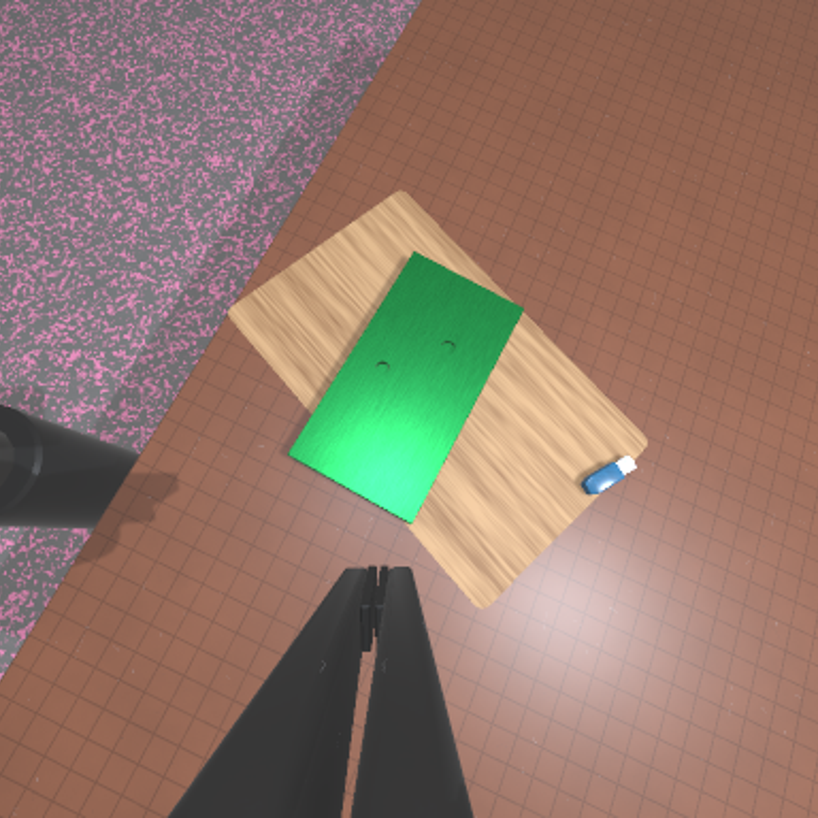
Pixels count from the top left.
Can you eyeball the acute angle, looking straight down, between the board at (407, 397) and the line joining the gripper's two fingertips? roughly 61°
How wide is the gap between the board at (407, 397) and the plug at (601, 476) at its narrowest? roughly 10.8cm
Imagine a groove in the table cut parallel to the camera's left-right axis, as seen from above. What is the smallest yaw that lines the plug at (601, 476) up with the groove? roughly 30°
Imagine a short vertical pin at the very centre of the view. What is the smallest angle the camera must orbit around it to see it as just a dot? roughly 15°
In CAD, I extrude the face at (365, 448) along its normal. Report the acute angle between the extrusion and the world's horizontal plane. roughly 90°
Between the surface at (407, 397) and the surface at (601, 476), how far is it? roughly 16.9cm
